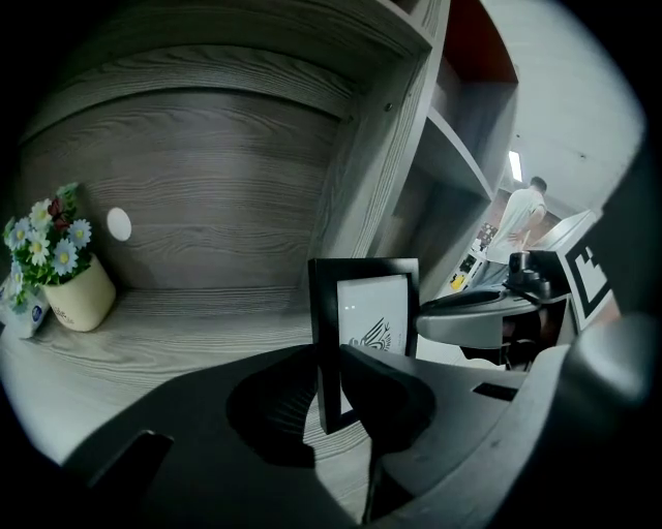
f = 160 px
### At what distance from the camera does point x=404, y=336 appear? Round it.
14cm

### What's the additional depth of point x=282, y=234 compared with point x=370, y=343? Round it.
11cm

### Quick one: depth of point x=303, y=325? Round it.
22cm

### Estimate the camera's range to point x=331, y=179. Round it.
20cm

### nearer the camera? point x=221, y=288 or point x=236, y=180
point x=236, y=180

